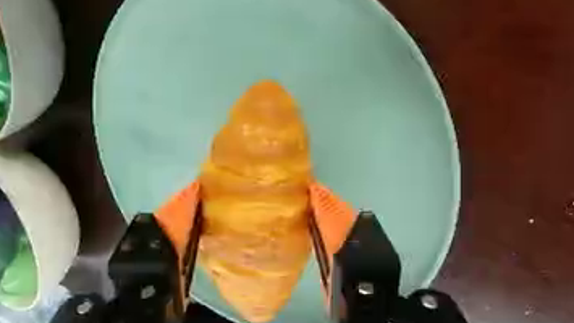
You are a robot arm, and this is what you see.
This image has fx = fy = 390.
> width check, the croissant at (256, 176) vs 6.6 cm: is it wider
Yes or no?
no
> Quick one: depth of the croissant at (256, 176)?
about 17.2 cm
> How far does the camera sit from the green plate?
about 21.7 cm
